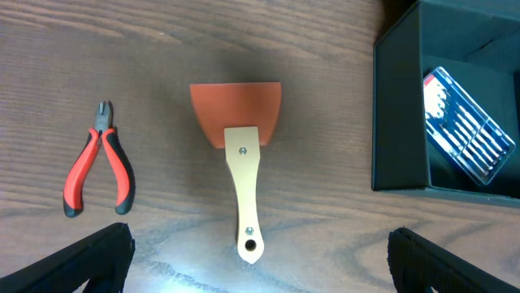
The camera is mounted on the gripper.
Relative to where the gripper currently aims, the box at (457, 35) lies 21.7 centimetres to the right and 5.6 centimetres up.
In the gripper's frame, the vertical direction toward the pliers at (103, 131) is down.
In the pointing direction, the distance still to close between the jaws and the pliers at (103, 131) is 15.9 centimetres.
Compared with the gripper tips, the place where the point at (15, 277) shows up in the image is lower.
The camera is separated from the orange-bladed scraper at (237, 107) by 27.4 centimetres.
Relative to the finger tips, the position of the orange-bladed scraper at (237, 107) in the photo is higher.
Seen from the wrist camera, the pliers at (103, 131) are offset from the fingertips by 15.0 centimetres to the left.
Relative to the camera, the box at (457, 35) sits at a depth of 28.9 centimetres.
